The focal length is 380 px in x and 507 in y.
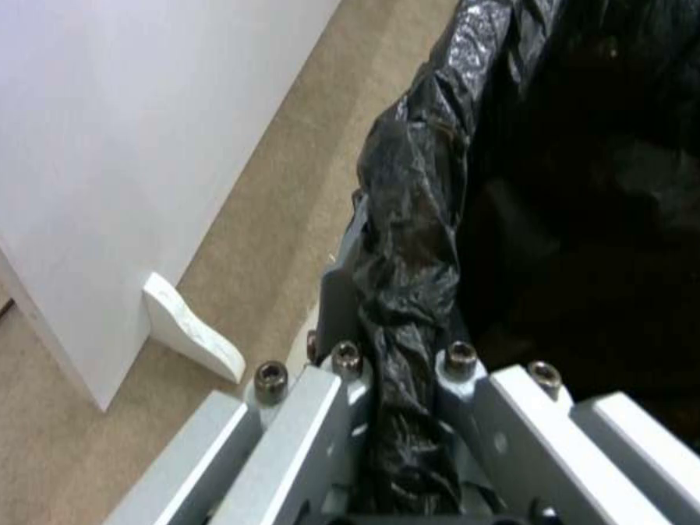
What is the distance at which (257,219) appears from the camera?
68.4 cm

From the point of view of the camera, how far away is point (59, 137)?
0.276m

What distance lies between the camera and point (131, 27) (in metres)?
0.314

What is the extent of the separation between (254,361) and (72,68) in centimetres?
37.8

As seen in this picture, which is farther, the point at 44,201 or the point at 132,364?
the point at 132,364

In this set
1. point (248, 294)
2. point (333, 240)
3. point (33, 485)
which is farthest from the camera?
point (333, 240)

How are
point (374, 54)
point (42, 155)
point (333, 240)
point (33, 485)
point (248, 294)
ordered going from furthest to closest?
point (374, 54) → point (333, 240) → point (248, 294) → point (33, 485) → point (42, 155)

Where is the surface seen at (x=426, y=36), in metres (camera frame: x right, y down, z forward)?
(0.221, -0.493, 1.107)

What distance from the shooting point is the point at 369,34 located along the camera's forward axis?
1031mm

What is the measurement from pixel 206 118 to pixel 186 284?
20.7 centimetres

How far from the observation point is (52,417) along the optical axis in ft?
1.570

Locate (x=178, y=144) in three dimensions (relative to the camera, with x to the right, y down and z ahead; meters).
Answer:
(-0.206, -0.106, 0.452)

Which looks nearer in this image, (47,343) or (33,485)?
(47,343)

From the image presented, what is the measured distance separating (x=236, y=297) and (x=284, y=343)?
3.84 inches

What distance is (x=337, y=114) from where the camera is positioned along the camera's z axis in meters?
0.860

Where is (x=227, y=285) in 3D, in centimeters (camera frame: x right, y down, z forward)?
(-20.0, 2.8, 61.6)

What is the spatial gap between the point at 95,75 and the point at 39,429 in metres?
0.375

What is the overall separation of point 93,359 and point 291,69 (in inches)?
23.22

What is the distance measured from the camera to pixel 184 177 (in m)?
0.495

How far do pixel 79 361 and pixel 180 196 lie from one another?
0.626 feet

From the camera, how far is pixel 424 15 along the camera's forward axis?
1153mm

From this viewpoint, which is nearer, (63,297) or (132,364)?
(63,297)

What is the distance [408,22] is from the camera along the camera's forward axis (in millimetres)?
1116
